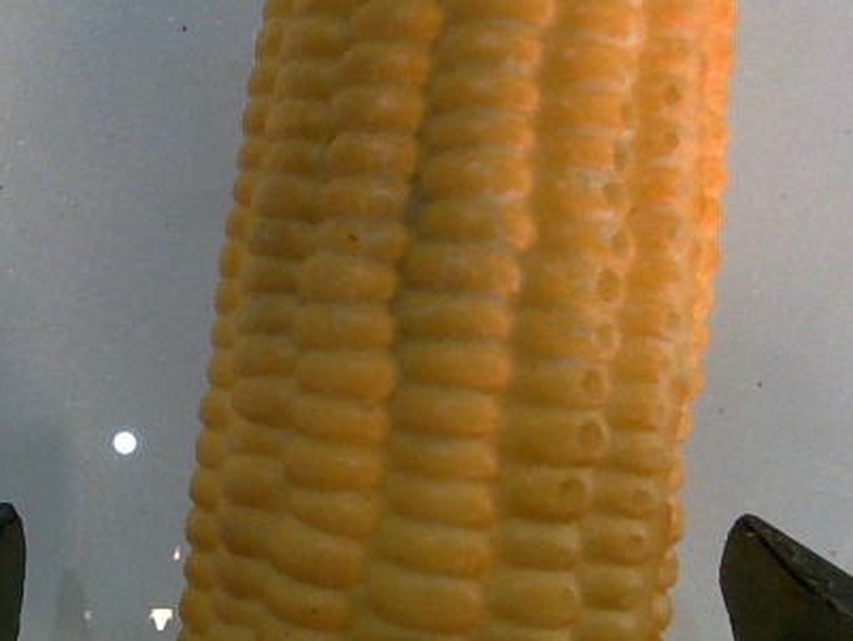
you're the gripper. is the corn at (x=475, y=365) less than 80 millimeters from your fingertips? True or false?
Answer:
true
